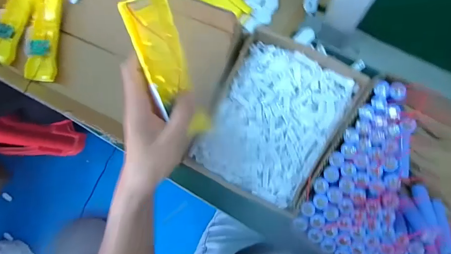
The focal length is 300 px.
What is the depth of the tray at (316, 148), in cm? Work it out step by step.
Edge pixels: (313, 49), (236, 193)
Actual span: about 22.7 cm
Span in the image = sqrt((313 - 236)^2 + (193 - 49)^2) = 163 px
Distance from the camera = focal length * actual span / span in the image = 300 * 22.7 / 163 = 41.8 cm
